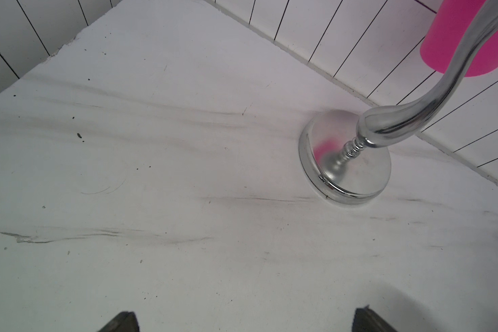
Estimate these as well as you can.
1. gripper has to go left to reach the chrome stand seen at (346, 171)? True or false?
False
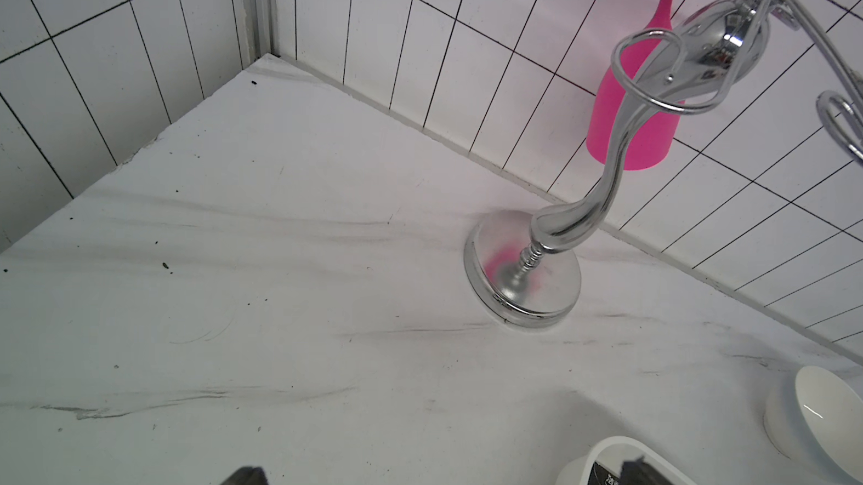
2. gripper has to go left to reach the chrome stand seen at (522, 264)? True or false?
False
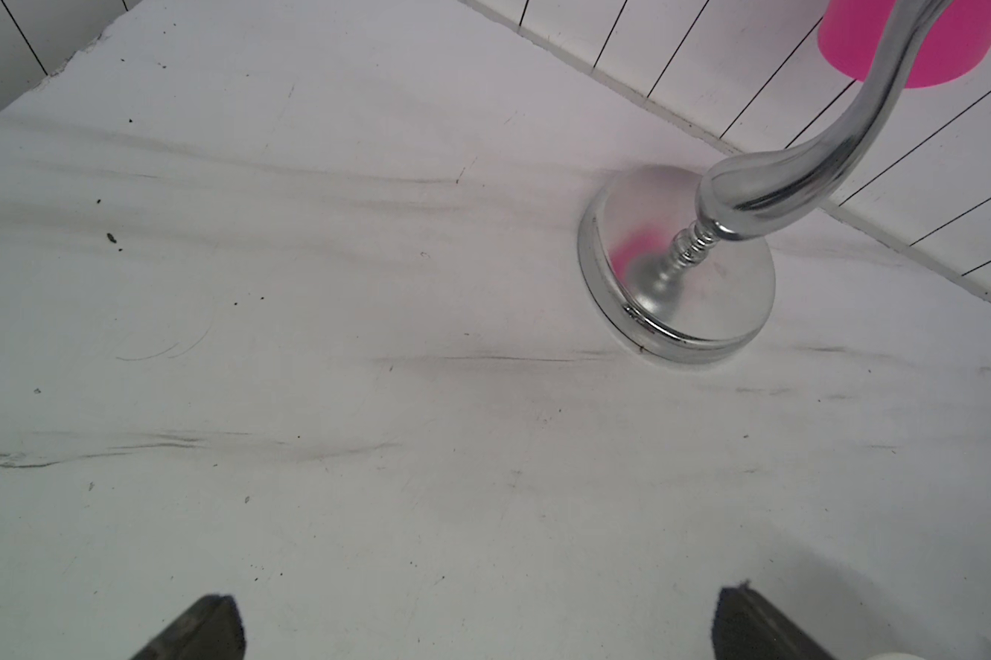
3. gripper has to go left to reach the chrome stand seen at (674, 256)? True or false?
False
